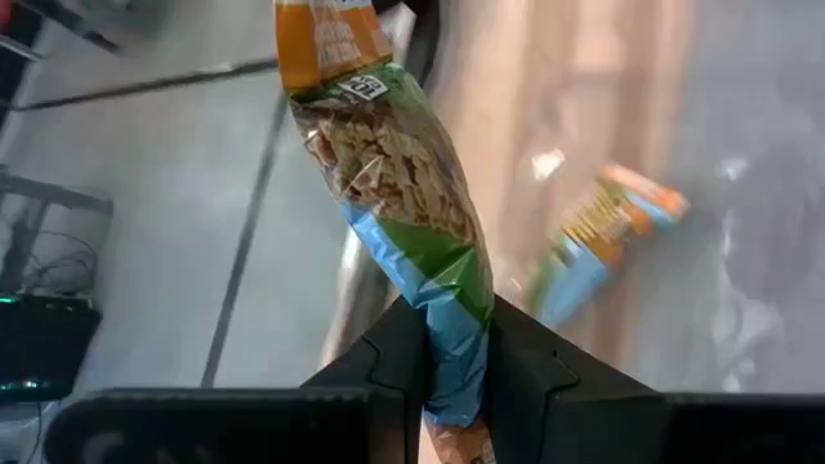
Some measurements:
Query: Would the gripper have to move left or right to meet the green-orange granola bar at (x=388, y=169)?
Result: left
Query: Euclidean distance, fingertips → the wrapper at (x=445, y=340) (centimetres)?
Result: 2.8 cm
